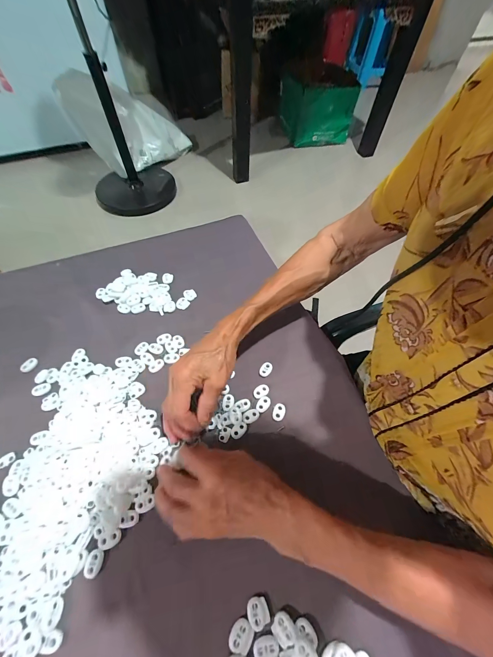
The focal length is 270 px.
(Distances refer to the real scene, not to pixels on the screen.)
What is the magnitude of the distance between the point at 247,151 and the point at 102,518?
1.845 meters

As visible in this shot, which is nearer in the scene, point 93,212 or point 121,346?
point 121,346

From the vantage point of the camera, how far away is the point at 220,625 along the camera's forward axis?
24.9cm

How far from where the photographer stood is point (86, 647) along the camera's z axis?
241mm

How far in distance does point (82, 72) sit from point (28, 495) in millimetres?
1468

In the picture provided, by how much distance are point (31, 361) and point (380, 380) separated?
470 millimetres

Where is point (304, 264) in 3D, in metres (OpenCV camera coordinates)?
(0.076, -0.084, 0.351)

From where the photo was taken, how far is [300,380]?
377mm

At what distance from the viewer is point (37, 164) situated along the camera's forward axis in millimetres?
1262

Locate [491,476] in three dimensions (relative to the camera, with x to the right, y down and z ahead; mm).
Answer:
(188, 113, 205)

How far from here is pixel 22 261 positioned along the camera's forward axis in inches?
62.40

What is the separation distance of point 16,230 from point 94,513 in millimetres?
1789

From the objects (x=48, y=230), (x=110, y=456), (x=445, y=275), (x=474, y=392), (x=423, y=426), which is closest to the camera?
(x=474, y=392)

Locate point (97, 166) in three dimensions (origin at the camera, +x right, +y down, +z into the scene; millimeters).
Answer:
(-758, -824, 1349)

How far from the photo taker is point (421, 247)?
0.247 meters

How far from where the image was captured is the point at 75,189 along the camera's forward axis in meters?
1.392

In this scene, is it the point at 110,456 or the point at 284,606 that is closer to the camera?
the point at 284,606

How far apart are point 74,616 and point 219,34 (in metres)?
2.542

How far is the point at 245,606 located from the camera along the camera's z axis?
0.254 meters

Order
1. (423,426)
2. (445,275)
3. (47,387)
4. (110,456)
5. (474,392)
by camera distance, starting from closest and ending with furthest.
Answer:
(474,392)
(445,275)
(423,426)
(110,456)
(47,387)

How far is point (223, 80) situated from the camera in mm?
1701

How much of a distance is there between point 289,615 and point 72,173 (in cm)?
175.7
